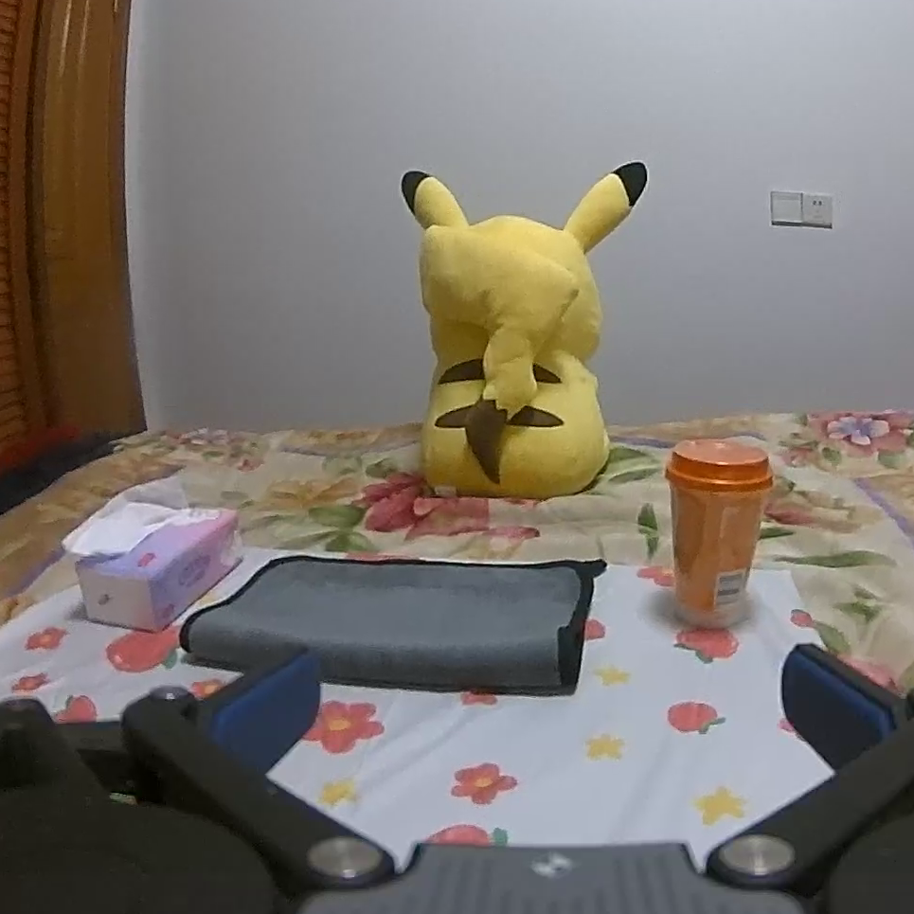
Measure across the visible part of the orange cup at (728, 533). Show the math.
True size ~ 6.5 cm
Endpoints: (672, 533), (759, 533)
Size in pixels = 759 - 672 = 87 px
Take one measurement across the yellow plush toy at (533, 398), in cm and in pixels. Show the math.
True size ~ 35.3 cm
Endpoints: (526, 219), (538, 497)
Size in pixels = sqrt((538 - 526)**2 + (497 - 219)**2) = 278 px
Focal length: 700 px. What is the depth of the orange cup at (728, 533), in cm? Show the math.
Depth = focal length * true size / size in pixels = 700 * 6.5 / 87 = 52.3 cm
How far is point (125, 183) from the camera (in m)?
1.711
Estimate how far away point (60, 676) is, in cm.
42.6
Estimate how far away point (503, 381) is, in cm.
79.5
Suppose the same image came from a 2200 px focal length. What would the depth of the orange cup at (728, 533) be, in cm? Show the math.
Depth = focal length * true size / size in pixels = 2200 * 6.5 / 87 = 164.4 cm
